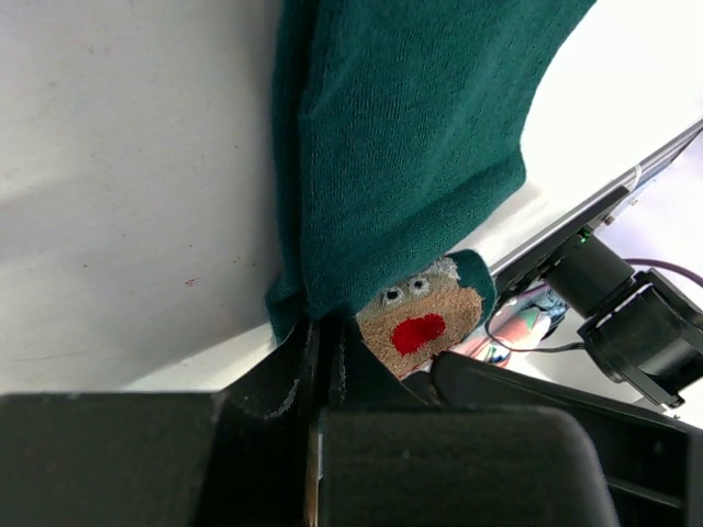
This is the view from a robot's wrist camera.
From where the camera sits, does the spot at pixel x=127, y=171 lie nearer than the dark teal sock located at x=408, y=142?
Yep.
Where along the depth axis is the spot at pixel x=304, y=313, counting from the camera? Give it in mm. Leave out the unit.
131
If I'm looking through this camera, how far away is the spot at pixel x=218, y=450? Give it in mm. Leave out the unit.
37
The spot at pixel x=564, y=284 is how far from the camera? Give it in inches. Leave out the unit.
15.7
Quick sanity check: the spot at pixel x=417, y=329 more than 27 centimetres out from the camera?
Nope.
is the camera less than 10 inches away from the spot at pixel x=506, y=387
Yep.
